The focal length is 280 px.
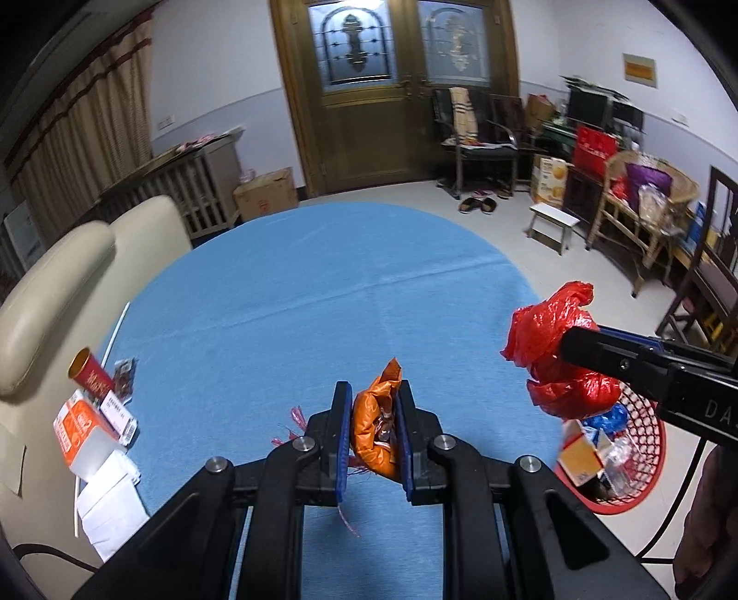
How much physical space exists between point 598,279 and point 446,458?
1779 mm

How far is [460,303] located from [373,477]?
0.840 feet

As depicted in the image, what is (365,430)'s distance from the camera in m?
0.098

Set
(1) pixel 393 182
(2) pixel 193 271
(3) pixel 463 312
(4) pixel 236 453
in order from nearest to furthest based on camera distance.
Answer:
(4) pixel 236 453
(3) pixel 463 312
(2) pixel 193 271
(1) pixel 393 182

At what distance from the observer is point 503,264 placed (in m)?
0.433

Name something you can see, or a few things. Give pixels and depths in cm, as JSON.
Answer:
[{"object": "blue tabletop", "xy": [323, 286], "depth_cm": 44.8}, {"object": "orange bag", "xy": [371, 429], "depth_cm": 10.0}]

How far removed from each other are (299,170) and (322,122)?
1.649ft

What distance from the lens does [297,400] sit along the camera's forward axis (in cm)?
30.2

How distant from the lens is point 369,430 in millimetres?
99

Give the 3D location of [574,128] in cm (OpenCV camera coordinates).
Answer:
(176.8, -162.0, 152.4)

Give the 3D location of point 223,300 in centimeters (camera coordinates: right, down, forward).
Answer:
(-25.8, -2.9, 46.1)

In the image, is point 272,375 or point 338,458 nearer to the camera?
point 338,458

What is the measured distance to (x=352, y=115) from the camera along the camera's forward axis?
6.756ft

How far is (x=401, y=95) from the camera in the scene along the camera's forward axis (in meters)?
1.960

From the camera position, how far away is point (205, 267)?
0.569 m

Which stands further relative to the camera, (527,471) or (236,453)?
(236,453)

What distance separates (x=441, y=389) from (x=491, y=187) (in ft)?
8.465

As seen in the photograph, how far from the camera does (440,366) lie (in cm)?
31.2
